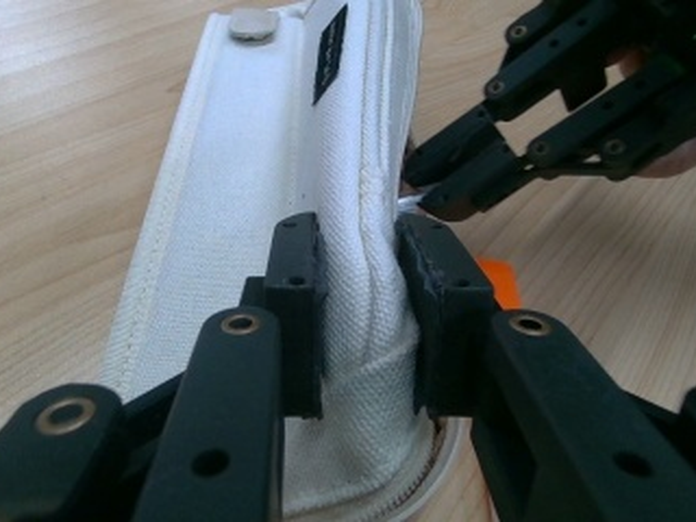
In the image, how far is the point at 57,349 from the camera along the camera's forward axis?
0.520ft

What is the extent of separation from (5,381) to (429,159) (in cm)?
17.2

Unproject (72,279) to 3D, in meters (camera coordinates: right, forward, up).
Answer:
(-0.104, 0.173, -0.007)

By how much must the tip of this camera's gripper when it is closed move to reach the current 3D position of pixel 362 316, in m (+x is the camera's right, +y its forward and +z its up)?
(-0.003, -0.018, -0.009)

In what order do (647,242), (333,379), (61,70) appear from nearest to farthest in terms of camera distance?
(333,379) < (61,70) < (647,242)

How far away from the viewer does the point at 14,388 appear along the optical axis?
0.149m

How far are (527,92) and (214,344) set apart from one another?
165 mm

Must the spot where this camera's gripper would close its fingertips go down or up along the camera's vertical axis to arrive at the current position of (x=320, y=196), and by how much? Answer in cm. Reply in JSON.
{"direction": "up", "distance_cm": 1.8}

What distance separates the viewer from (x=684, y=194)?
0.980 feet

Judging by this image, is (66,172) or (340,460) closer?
(340,460)

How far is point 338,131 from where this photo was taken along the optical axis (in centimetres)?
12.5

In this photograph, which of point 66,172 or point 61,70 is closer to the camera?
point 66,172

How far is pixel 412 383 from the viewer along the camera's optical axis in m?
0.097

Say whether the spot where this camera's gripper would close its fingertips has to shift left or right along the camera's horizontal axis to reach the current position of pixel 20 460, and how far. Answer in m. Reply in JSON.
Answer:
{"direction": "left", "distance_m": 0.042}

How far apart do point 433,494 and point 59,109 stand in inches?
9.00

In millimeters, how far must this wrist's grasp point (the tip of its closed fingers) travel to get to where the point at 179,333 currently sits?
90

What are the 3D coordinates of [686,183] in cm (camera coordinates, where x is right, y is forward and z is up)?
(21.4, 30.6, 4.9)

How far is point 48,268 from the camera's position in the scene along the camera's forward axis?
0.565 ft

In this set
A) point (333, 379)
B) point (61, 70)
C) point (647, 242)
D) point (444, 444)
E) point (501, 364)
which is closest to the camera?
point (501, 364)

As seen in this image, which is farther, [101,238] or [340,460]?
[101,238]

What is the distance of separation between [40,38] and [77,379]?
18.6 centimetres

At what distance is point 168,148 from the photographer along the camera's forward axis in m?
0.209

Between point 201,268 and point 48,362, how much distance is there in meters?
0.060

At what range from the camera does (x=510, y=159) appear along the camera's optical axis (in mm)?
175

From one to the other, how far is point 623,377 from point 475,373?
0.165 m

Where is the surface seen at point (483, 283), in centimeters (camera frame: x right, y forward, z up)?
(2.4, 8.4, -0.4)

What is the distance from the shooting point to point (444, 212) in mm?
191
